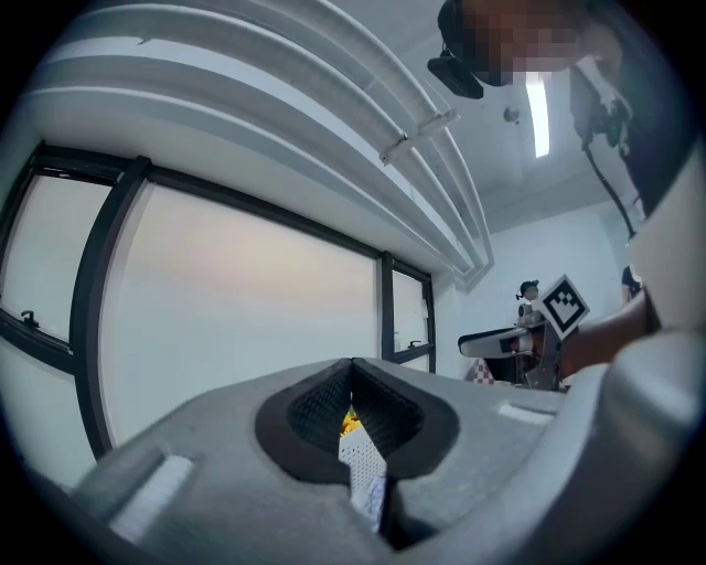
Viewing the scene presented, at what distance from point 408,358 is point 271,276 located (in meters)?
1.309

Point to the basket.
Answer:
[355, 450]

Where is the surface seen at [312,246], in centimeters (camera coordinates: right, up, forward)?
(-25.6, 20.6, 100.9)

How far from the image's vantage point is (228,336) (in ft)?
2.010

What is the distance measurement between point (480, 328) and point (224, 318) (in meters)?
2.958

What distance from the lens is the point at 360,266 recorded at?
1.275m

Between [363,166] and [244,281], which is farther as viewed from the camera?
[363,166]

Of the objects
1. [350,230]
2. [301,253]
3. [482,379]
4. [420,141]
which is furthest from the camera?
[482,379]

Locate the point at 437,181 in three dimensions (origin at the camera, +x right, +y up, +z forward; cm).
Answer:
(51.6, 60.7, 87.7)

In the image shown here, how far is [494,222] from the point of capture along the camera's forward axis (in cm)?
218.6

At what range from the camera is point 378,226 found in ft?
3.355

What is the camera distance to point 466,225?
252.5 cm

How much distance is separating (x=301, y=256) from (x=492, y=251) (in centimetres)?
219.9

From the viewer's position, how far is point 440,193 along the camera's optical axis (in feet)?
3.101

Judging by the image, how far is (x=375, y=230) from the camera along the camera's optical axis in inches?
41.77

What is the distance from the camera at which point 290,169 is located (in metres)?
0.587

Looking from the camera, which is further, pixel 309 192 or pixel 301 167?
pixel 309 192

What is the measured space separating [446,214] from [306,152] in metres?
1.065
